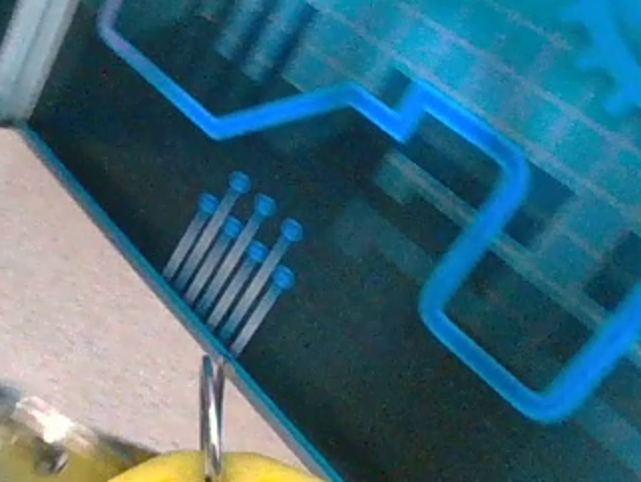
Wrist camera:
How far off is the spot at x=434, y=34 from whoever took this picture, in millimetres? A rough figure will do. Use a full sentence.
From where the picture was taken, the spot at x=434, y=34 is about 616 mm away.
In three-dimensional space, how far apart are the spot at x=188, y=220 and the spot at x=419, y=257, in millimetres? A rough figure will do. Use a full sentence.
The 3D distance between the spot at x=188, y=220 and the spot at x=419, y=257 comes to 247 mm.
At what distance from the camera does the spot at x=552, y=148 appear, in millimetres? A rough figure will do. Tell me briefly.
The spot at x=552, y=148 is at a depth of 574 mm.
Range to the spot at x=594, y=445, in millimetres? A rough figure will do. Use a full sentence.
The spot at x=594, y=445 has a depth from the camera of 568 mm.
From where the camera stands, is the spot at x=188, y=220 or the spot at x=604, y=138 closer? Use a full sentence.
Of the spot at x=604, y=138 and the spot at x=188, y=220, the one nearer the lens is the spot at x=604, y=138.
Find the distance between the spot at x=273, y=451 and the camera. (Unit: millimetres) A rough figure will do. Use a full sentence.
The camera sees the spot at x=273, y=451 at a depth of 638 mm.
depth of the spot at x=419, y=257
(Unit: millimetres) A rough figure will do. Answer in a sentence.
The distance from the camera to the spot at x=419, y=257 comes out to 631 mm.
